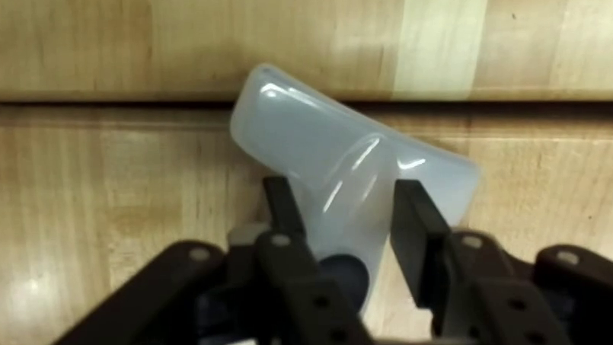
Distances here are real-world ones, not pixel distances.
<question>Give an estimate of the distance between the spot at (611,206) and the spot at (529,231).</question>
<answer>About 3.0 centimeters.</answer>
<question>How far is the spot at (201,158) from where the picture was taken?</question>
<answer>About 18.7 centimeters.</answer>
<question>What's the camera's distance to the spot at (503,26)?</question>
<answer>About 18.3 centimeters.</answer>
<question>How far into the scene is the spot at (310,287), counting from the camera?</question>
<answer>About 10.4 centimeters.</answer>
